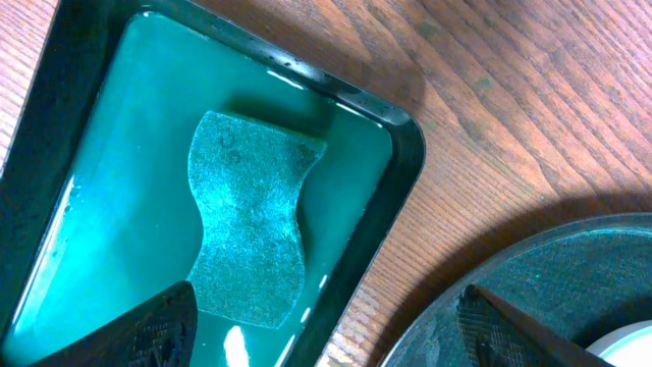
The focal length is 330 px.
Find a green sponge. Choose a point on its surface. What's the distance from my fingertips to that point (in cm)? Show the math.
Where the fingertips would meet: at (324, 301), depth: about 9.5 cm
Green sponge: at (252, 159), depth: about 17.6 cm
Ahead = object depth - fingertip depth = 17.6 - 9.5 = 8.1 cm
Right of the fingertips: about -3.9 cm
Down from the fingertips: about -4.7 cm
Distance = sqrt(ahead^2 + right^2 + down^2) = sqrt(8.1^2 + (-3.9)^2 + (-4.7)^2) = 10.1 cm
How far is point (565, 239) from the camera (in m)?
0.212
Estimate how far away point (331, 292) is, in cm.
21.2
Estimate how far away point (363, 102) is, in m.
0.182
